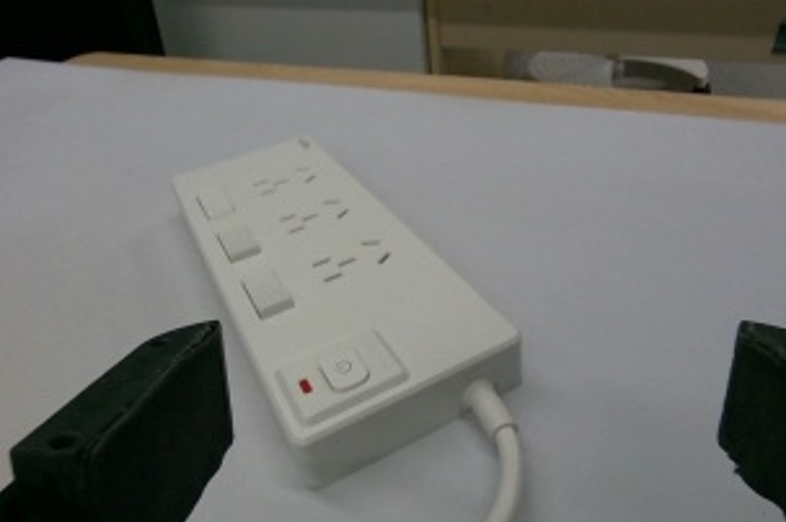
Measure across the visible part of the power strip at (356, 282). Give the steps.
Real size ≈ 8.4 cm
Endpoints: (241, 335), (429, 249)
Size in the image = √((429 - 241)² + (335 - 249)²) = 207 px
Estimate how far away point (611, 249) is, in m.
0.27
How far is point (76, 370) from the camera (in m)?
0.24
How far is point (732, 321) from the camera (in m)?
0.23
